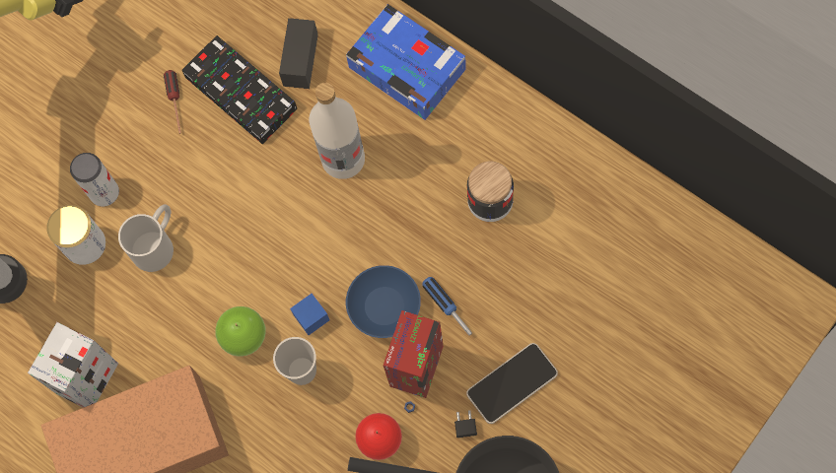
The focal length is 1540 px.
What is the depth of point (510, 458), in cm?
250.1
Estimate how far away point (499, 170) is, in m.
2.54
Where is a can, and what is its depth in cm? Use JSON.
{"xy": [94, 179], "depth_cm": 254.6}
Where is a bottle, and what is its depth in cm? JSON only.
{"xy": [336, 134], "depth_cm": 247.6}
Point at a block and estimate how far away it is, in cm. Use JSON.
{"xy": [310, 314], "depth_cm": 254.7}
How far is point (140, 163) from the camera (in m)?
2.69
